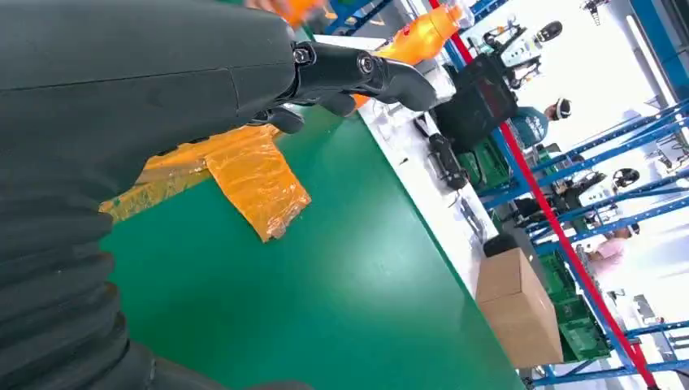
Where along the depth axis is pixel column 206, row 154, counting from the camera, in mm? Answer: 411 mm
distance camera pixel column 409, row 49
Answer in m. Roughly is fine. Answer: 0.65 m
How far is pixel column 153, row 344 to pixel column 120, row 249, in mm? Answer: 87 mm
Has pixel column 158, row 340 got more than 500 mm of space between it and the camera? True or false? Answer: false
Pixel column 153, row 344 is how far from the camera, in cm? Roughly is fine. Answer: 29 cm
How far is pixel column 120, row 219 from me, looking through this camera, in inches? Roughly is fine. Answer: 12 in
